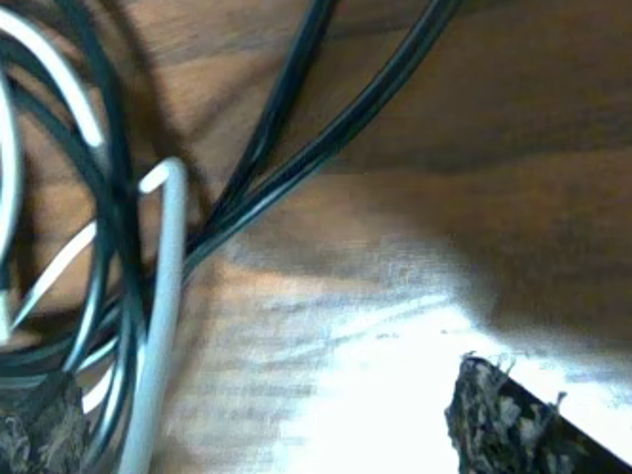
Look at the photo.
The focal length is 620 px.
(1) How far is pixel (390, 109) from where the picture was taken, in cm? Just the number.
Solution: 11
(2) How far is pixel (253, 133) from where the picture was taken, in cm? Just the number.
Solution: 12
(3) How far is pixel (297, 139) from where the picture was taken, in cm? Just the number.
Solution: 12
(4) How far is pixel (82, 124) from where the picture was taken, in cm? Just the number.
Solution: 12
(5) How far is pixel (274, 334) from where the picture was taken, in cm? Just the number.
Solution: 13
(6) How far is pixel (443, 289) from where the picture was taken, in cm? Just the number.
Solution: 12
